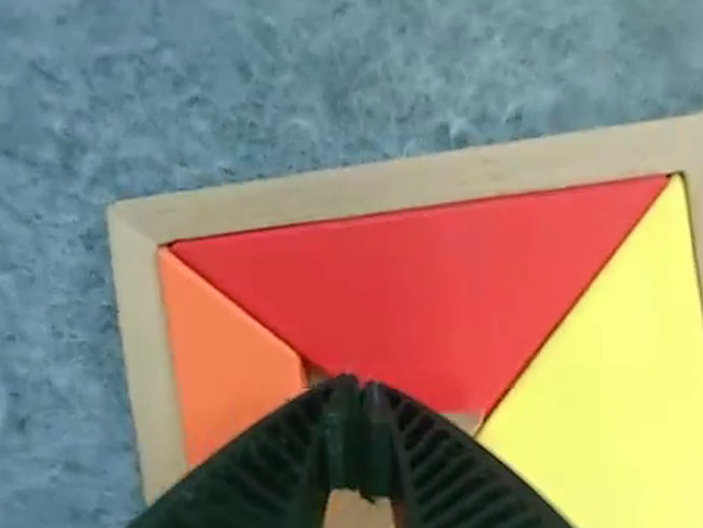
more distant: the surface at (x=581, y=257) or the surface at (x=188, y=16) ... the surface at (x=188, y=16)
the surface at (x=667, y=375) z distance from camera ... 13 cm
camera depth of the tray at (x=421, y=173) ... 14 cm
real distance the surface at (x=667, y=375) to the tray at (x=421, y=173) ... 6 cm
